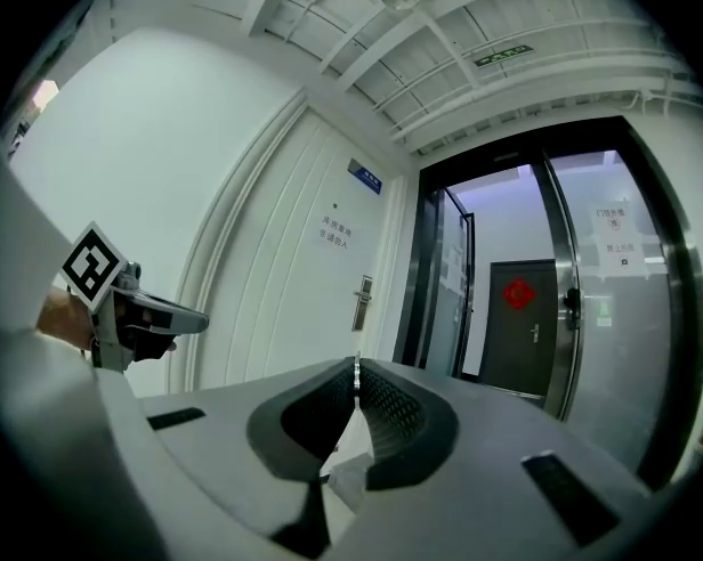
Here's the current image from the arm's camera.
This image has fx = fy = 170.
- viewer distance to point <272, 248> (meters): 0.704
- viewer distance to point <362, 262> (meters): 0.996
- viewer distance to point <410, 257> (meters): 1.228
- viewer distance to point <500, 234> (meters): 2.481
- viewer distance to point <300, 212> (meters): 0.782
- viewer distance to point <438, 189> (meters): 1.314
